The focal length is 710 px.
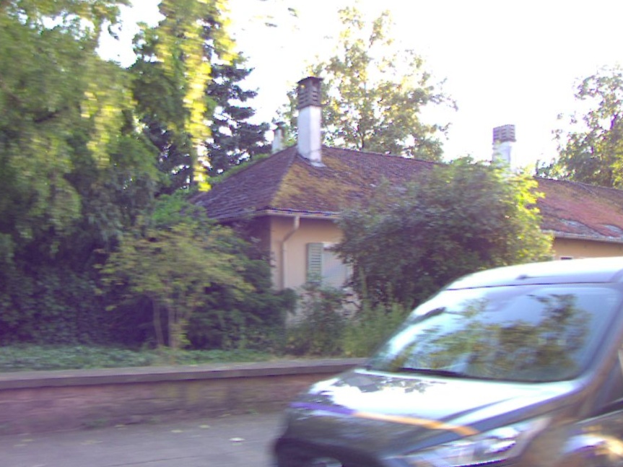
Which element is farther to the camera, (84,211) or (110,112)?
(84,211)

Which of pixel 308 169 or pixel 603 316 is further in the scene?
pixel 308 169

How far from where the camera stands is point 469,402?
354cm

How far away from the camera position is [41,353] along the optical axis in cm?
1064

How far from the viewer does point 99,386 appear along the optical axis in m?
6.97

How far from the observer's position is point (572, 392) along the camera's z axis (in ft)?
12.4

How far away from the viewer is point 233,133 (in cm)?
2967

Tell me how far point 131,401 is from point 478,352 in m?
3.49

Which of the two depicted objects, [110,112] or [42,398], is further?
[110,112]

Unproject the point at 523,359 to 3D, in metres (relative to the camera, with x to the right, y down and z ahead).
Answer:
(1.54, 0.91, 5.61)

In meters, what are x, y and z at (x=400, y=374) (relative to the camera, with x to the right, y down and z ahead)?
(0.50, 0.80, 4.29)

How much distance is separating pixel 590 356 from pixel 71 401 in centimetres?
484

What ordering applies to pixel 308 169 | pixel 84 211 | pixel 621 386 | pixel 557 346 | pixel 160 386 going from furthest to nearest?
pixel 308 169, pixel 84 211, pixel 160 386, pixel 557 346, pixel 621 386

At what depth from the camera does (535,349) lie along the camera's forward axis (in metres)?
5.56

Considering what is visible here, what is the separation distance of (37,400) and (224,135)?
80.7 ft

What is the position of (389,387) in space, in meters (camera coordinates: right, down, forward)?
(0.41, 0.81, 3.98)

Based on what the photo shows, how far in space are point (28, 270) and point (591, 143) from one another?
4381 cm

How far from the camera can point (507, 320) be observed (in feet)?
19.0

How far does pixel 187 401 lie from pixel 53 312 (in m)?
7.46

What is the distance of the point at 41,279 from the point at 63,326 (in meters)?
1.06

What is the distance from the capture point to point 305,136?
74.1 ft

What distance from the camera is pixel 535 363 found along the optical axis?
5.55 m

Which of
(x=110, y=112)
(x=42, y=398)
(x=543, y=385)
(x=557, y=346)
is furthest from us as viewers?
(x=110, y=112)
